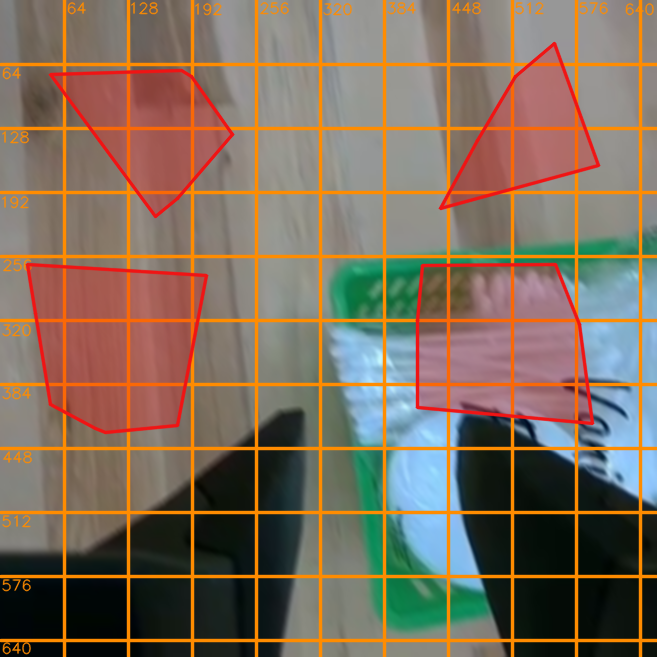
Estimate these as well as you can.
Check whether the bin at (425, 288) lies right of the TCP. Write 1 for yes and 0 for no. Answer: 1
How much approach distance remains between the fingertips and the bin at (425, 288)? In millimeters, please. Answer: 95mm
